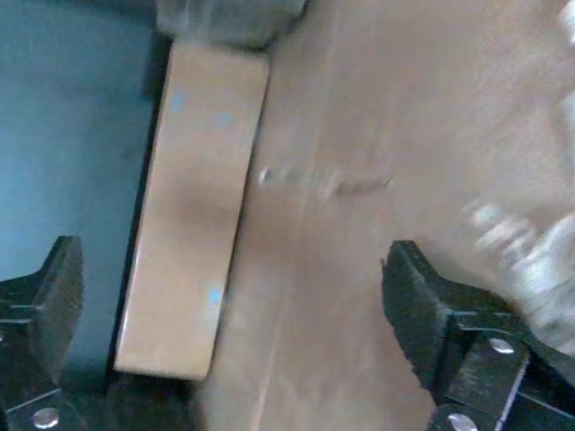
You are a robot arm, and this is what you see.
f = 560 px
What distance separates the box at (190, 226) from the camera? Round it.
around 29 cm
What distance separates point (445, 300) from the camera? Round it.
around 13 cm
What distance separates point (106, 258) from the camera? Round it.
around 34 cm
